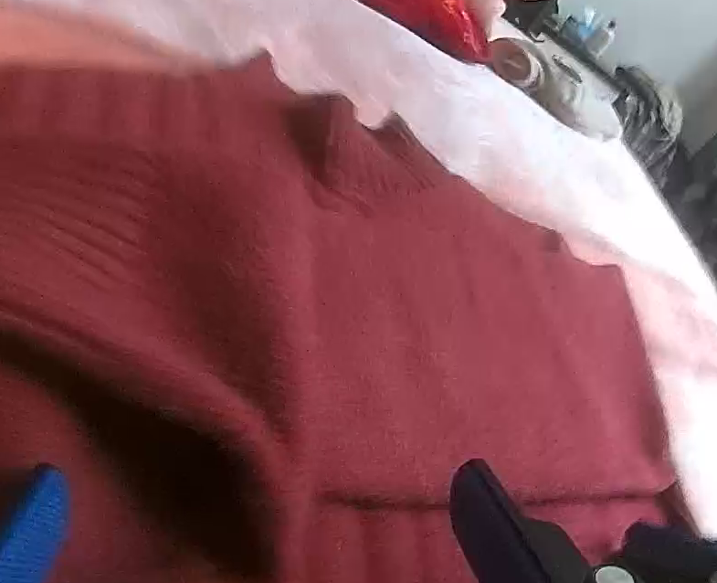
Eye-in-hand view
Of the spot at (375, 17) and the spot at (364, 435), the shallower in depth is the spot at (364, 435).
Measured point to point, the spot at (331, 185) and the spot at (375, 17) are 14.7 inches apart.
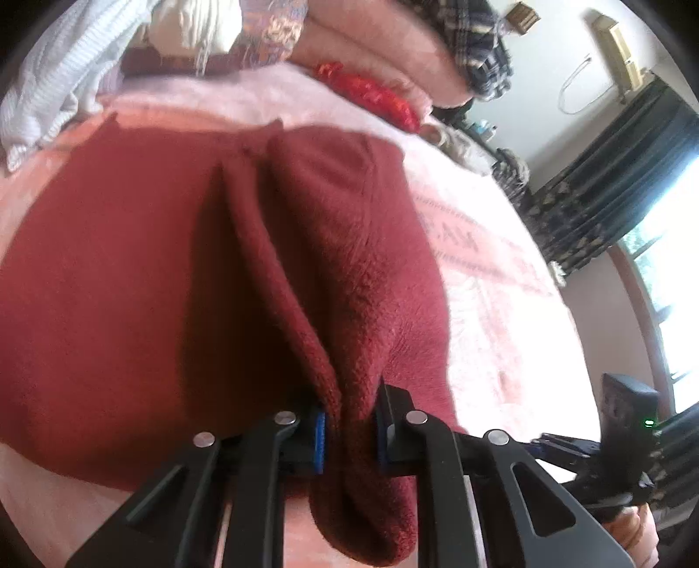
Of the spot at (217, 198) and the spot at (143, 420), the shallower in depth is the spot at (143, 420).
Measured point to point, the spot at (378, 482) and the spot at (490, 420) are 8.3 inches apart.
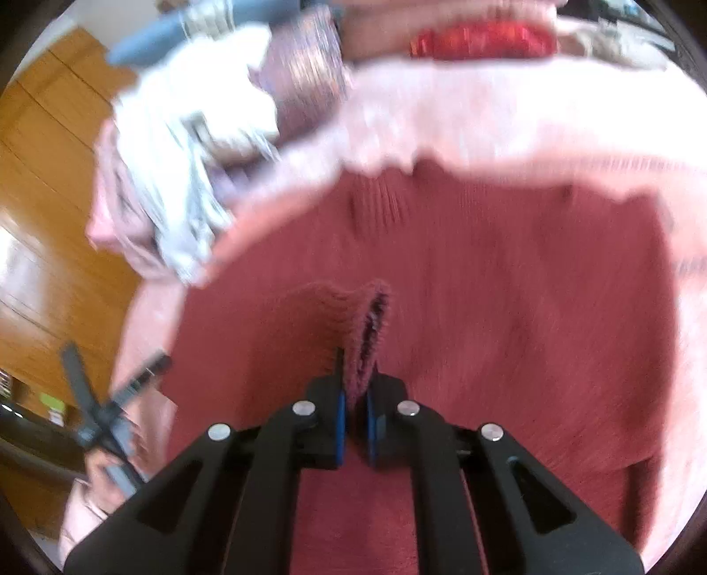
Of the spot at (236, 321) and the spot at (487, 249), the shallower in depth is the spot at (487, 249).
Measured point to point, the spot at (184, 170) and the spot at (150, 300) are 14.2 inches apart.
